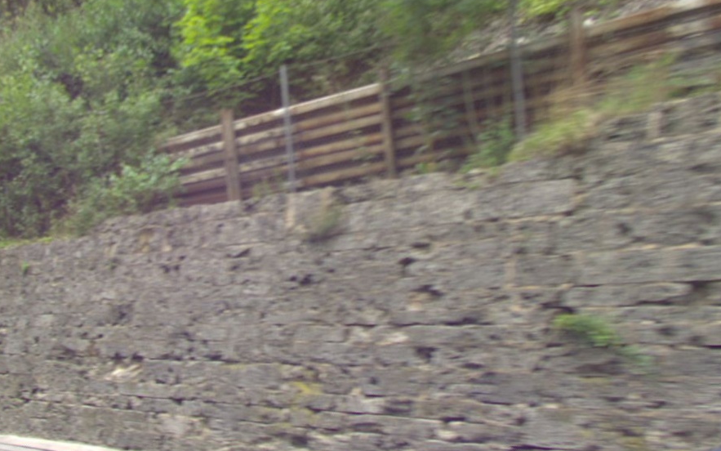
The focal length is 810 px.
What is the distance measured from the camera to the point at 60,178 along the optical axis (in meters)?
11.7

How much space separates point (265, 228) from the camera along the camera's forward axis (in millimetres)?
8566

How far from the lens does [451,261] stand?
286 inches

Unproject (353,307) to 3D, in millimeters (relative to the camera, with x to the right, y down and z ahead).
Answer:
(-79, 745, 7659)

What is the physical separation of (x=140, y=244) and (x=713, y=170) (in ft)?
19.8

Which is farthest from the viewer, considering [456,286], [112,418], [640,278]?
[112,418]

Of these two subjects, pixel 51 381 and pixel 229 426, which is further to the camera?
pixel 51 381

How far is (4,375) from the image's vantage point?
10.2 meters

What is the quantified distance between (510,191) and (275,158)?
3.30 meters

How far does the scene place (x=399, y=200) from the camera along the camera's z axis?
307 inches

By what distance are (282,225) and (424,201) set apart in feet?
5.07

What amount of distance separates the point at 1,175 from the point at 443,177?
7393 millimetres

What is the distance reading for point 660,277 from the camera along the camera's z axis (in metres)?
6.41

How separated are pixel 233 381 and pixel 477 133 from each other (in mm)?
3344

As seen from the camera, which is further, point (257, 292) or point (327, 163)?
point (327, 163)

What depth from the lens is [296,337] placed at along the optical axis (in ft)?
25.9

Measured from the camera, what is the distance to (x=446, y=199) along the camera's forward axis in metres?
7.52

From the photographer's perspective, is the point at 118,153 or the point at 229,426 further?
the point at 118,153

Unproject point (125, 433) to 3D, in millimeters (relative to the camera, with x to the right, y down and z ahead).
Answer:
(-2591, 2230, 8625)

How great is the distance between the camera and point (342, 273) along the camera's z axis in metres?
7.86

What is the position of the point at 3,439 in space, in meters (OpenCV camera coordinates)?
(-4.53, 2.63, 9.64)

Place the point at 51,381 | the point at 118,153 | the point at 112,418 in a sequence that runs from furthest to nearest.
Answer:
the point at 118,153 > the point at 51,381 > the point at 112,418

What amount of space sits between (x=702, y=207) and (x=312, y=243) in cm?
334
